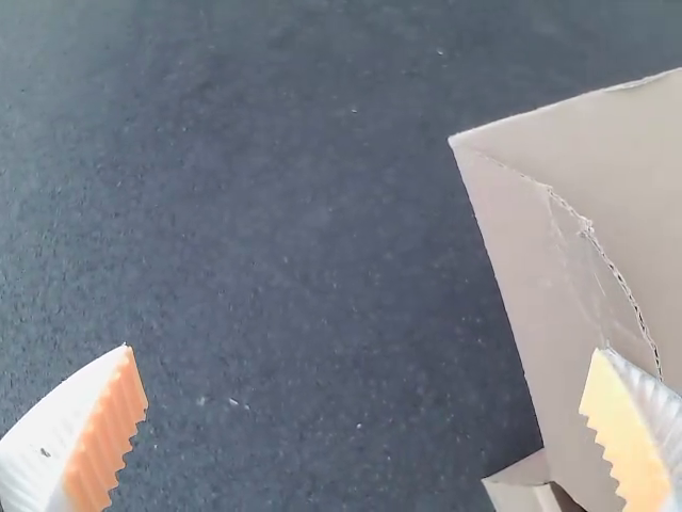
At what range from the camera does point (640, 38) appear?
38.4 centimetres

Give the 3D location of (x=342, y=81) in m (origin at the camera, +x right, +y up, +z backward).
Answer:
(-0.016, 0.115, -0.350)

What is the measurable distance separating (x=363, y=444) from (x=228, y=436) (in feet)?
0.22

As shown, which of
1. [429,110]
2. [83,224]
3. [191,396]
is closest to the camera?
[191,396]

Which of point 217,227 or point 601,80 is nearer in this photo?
point 217,227

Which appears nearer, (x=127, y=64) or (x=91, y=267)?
(x=91, y=267)

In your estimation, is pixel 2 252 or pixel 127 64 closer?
pixel 2 252

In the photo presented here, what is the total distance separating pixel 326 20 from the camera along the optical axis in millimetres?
368

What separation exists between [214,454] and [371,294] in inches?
4.59

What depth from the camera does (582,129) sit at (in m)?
0.17

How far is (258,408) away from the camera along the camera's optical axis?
28.3 centimetres

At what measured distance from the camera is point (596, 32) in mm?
382

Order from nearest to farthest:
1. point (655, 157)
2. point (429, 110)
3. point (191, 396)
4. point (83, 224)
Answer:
1. point (655, 157)
2. point (191, 396)
3. point (83, 224)
4. point (429, 110)

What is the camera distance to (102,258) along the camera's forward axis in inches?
11.97

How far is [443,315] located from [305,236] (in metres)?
0.08

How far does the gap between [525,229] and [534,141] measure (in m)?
0.03

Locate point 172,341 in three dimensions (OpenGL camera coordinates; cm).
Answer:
(-10.2, -3.9, -29.1)

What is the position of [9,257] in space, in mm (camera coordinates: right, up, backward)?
(-223, 6, -300)

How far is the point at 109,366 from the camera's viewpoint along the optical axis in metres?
0.12

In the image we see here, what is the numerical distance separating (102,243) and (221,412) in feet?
0.39

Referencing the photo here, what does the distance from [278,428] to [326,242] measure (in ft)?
0.33

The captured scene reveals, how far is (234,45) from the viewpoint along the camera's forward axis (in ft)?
1.17

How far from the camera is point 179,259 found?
306 millimetres
